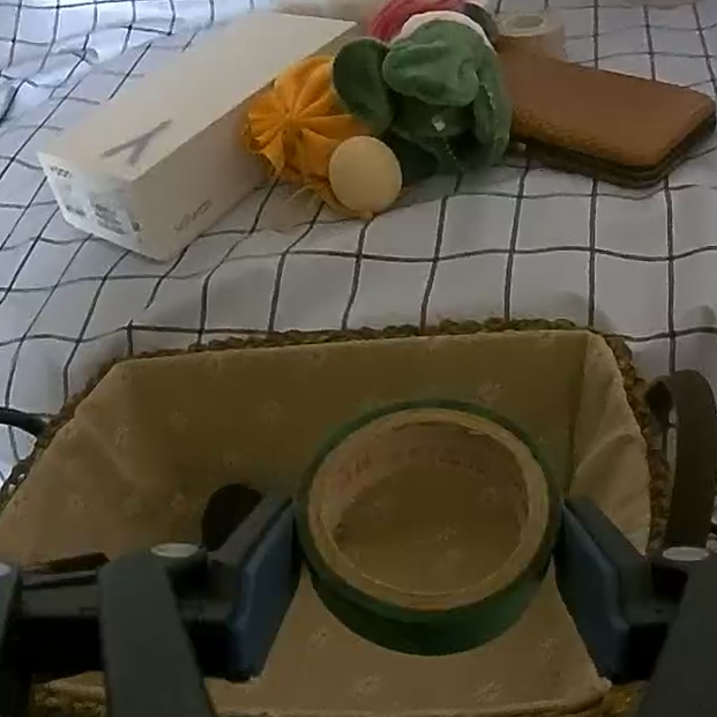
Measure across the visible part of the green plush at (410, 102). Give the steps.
Physical span ≈ 7.0 cm
Edge pixels: (357, 117), (501, 79)
Apparent span = √((501 − 357)² + (117 − 79)²) = 149 px
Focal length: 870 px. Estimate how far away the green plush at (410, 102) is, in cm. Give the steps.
Distance = focal length × physical span / apparent span = 870 × 7.0 / 149 = 40.9 cm
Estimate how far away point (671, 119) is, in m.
0.400
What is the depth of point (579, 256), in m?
0.355
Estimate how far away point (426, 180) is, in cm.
42.5
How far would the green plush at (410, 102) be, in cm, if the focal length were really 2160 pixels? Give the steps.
Distance = focal length × physical span / apparent span = 2160 × 7.0 / 149 = 101.5 cm
